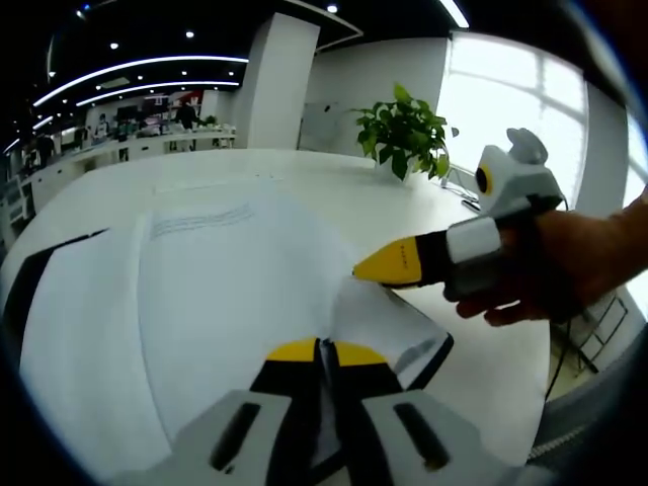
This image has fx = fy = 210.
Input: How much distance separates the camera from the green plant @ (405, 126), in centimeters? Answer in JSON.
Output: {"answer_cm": 61.6}
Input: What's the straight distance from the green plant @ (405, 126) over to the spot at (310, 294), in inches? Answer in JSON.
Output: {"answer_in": 27.4}
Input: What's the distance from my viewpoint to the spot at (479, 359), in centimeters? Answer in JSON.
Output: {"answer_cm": 12.3}
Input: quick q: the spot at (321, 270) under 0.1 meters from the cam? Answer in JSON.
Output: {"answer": false}
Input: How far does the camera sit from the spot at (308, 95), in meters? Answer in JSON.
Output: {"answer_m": 3.148}
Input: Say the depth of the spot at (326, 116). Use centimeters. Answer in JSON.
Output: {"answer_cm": 290.3}
